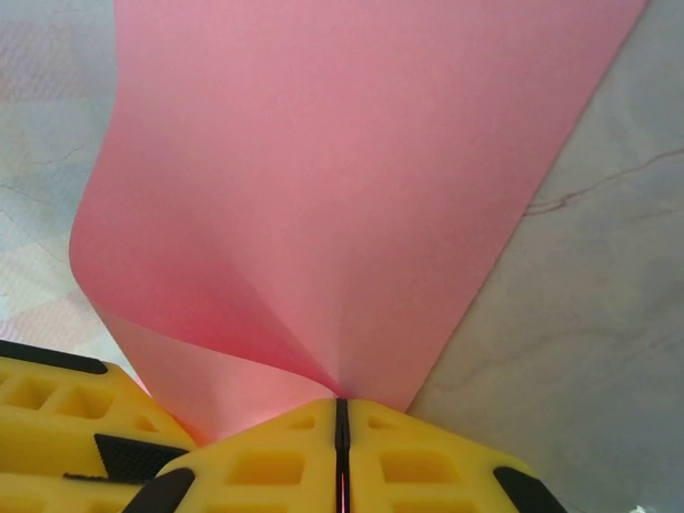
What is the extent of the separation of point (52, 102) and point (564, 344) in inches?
5.76

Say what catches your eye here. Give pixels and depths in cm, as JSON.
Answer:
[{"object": "sheet", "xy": [352, 189], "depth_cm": 7.4}]

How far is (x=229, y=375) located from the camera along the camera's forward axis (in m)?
0.111

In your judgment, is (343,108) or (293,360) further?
(293,360)

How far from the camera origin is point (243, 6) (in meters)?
0.074

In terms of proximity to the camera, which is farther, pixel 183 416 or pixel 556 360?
pixel 183 416

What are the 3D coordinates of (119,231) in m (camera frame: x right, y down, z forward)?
(-0.064, -0.007, 0.124)

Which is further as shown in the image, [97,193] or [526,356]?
[97,193]

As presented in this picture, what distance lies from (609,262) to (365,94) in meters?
0.041

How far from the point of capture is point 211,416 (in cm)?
10.6

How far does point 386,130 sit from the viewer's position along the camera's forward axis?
67 mm

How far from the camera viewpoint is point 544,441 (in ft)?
0.231

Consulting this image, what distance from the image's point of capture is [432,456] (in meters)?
0.068

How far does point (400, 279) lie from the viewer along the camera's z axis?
7.6 centimetres

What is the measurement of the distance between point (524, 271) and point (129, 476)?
9.1 centimetres

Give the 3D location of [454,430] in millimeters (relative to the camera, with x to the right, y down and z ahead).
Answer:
(21, 32, 81)

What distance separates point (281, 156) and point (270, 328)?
0.040m

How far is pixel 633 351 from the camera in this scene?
0.188ft
